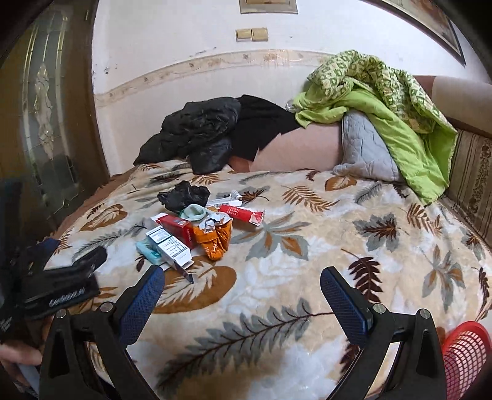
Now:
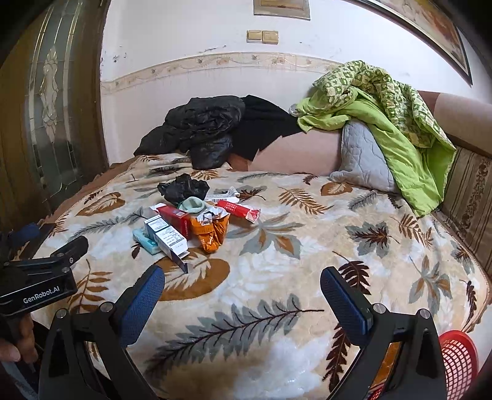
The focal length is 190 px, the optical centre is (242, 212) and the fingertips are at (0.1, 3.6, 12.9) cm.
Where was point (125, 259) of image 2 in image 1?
[130, 273]
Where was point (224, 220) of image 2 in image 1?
[227, 226]
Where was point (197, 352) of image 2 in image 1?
[207, 364]
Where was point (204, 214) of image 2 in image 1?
[205, 221]
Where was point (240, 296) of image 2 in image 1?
[248, 304]
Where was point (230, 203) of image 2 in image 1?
[233, 207]
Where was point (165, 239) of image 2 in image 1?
[167, 250]
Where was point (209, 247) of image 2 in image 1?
[214, 255]
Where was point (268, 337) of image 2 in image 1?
[279, 344]
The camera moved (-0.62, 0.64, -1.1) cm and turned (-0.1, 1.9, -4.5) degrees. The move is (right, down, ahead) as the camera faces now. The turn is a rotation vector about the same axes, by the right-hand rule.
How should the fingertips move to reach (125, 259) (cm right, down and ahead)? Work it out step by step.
In image 1: (130, 273)
Lens distortion: too large to triangulate
Depth ≈ 28.1 cm
Right of the camera ≈ -20.6 cm
Down from the camera ≈ 8.3 cm
From the fingertips = (right, down, depth) - fingertips = (-20.6, 8.3, 28.1) - (0.1, 3.6, 12.9) = (-20.7, 4.7, 15.2) cm
Is that point where the fingertips would close? no
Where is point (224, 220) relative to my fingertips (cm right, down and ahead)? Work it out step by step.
In image 1: (227, 226)
Lens distortion: small
With the camera's turn undone = (227, 226) rotated by (0.1, -1.9, 4.5) degrees = (220, 224)
Shift in x = 220 - 224 = -4 px, too small to triangulate
Depth ≈ 32.5 cm
Right of the camera = (x - centre x) × depth / focal length = (224 - 242) × 32.5 / 190 = -3.1 cm
Down from the camera = (y - centre y) × depth / focal length = (220 - 212) × 32.5 / 190 = 1.4 cm
From the fingertips = (right, down, depth) - fingertips = (-3.1, 1.4, 32.5) - (0.1, 3.6, 12.9) = (-3.2, -2.2, 19.6) cm
Is that point where the fingertips would close? no
